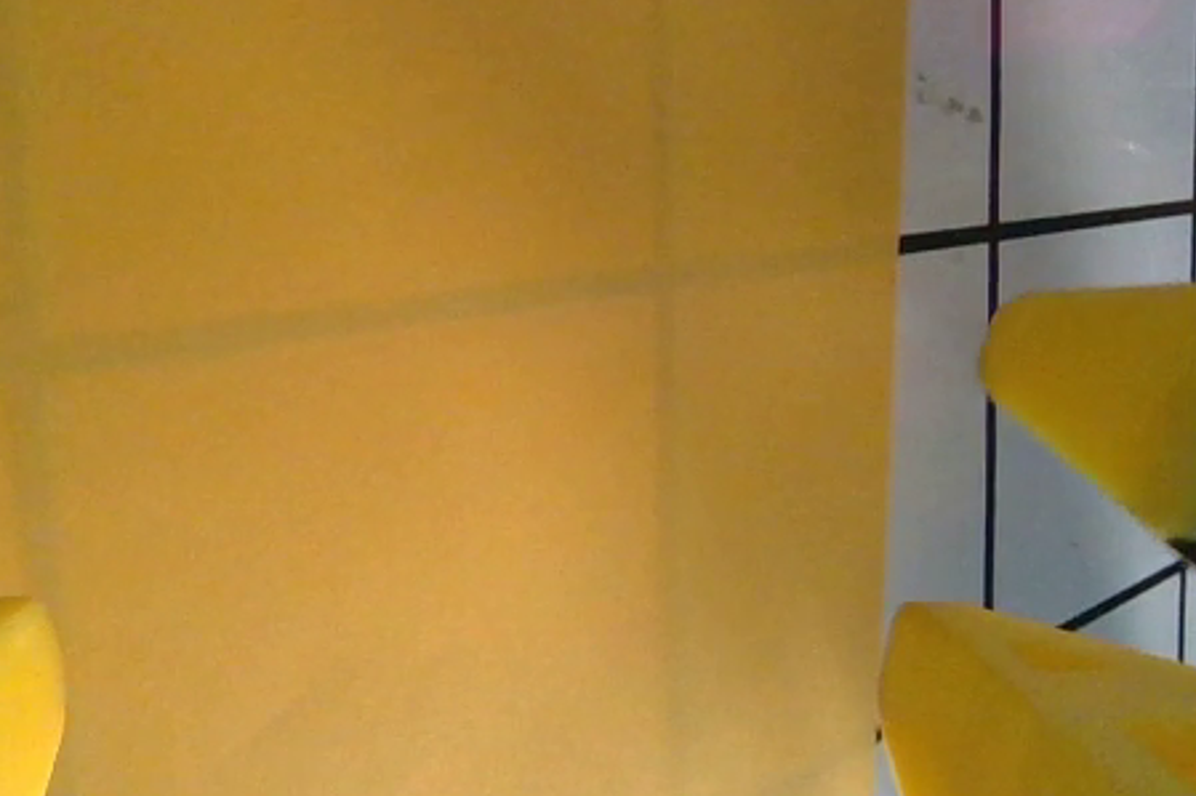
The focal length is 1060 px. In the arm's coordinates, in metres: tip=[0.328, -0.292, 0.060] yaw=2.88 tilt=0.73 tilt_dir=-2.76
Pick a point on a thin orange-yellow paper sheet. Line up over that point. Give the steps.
Thin orange-yellow paper sheet: pixel (283, 193)
Spot straight below the gripper: (237, 518)
Gap right in the picture ≈ 0.006 m
Gap up in the picture ≈ 0.042 m
Picture right, in the arm's axes = (cos(yaw), sin(yaw)) = (cos(2.88), sin(2.88)) = (-0.966, 0.259)
Picture up, in the arm's axes = (-sin(yaw), cos(yaw)) = (-0.259, -0.966)
Move = gap right × picture right + gap up × picture up = 0.006 × (-0.966, 0.259) + 0.042 × (-0.259, -0.966) = (-0.017, -0.039) m
Target = tip + move = (0.328, -0.292) + (-0.017, -0.039) = (0.311, -0.331) m
Length of the move = √((-0.017)² + (-0.039)²) = 0.043 m
Lined up before moving (within 0.02 m)? 0.043 ≥ 0.02, so no
